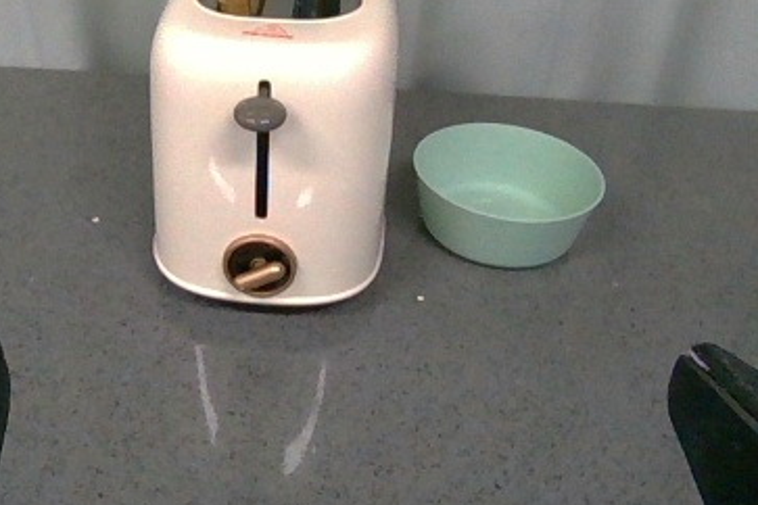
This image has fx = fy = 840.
- How much is the width of the mint-green bowl at pixel (512, 193)? Round it.
- 4 in
- Depth estimate for the toaster at pixel (270, 99), please. Round it.
- 15 in
- Determine the distance from the mint-green bowl at pixel (512, 193) to the toaster at pixel (270, 99). Round it.
- 10 in
